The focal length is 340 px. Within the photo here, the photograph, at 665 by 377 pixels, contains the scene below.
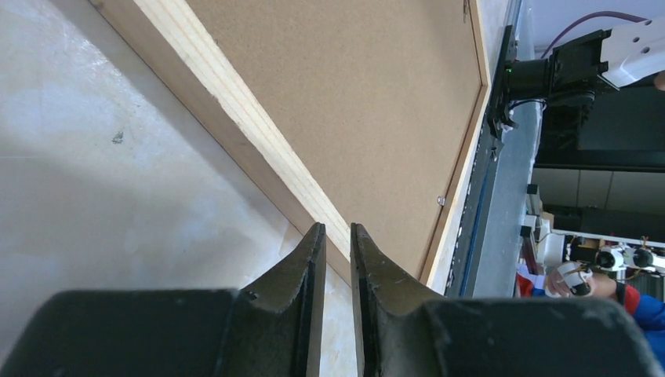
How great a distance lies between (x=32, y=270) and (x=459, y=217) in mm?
435

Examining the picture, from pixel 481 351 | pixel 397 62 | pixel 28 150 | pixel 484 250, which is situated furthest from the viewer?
pixel 484 250

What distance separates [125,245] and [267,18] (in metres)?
0.11

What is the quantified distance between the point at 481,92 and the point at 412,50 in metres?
0.21

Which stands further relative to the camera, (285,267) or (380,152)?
(380,152)

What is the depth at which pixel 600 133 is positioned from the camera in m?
3.67

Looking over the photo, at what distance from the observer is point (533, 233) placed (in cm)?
96.2

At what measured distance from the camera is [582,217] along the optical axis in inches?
158.33

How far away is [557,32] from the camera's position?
0.77 m

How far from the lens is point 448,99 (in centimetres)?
33.8

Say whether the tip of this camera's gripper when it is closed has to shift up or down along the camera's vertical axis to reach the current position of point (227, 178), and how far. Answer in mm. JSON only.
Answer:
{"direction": "up", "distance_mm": 24}

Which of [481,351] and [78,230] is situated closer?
[481,351]

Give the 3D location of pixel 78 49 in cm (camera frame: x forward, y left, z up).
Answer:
(10.0, 7.7, 4.1)

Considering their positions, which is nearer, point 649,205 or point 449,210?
point 449,210

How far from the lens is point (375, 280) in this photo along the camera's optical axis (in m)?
0.09

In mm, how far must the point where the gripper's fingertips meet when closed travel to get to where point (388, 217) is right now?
113

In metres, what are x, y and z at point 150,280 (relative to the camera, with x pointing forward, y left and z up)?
(0.123, 0.068, -0.034)

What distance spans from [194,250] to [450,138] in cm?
29.0

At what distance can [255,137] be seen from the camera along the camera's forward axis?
0.13 meters

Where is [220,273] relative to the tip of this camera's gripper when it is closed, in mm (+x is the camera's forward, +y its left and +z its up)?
(-2, 51, -18)

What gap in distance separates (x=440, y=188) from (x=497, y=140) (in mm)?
292

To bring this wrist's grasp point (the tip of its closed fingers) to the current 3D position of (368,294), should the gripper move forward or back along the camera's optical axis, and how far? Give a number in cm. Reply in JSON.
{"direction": "back", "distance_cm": 7.0}

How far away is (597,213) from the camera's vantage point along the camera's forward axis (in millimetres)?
3966

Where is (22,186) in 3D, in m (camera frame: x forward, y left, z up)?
(0.092, 0.087, 0.001)

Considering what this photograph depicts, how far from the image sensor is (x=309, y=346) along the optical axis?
0.07 m

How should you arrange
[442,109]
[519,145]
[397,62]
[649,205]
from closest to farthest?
[397,62] → [442,109] → [519,145] → [649,205]

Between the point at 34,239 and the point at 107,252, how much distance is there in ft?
0.06
